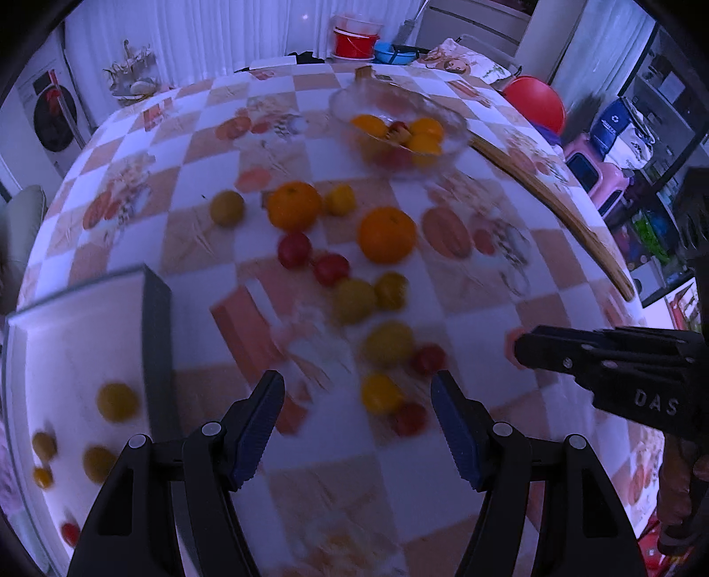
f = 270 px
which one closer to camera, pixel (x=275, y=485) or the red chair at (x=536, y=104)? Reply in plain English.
Looks like pixel (x=275, y=485).

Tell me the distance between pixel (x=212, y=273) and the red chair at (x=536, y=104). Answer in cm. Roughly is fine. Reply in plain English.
123 cm or so.

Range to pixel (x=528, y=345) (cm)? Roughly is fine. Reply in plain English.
13 cm or so.

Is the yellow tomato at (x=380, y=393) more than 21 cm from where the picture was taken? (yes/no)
No

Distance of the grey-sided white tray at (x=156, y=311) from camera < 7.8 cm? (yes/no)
No

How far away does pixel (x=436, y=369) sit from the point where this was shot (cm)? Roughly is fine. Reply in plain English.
Its depth is about 15 cm.

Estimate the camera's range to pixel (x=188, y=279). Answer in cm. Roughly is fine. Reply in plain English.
16 cm.

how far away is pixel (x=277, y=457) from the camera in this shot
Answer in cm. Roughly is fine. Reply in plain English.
I'd say 13 cm.

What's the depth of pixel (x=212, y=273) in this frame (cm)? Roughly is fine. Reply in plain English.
It's 17 cm away.

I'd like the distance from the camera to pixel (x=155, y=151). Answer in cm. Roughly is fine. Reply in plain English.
About 21 cm from the camera.

